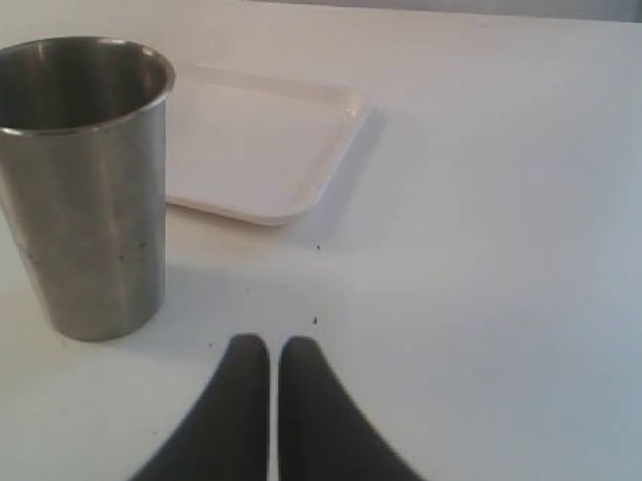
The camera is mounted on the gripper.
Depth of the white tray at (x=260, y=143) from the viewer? About 19.0 inches.
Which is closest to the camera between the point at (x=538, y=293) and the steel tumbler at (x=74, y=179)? The steel tumbler at (x=74, y=179).
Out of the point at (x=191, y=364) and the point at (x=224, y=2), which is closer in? The point at (x=191, y=364).
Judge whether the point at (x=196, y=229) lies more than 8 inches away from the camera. Yes.
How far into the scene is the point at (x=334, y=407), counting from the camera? About 3.7 inches.
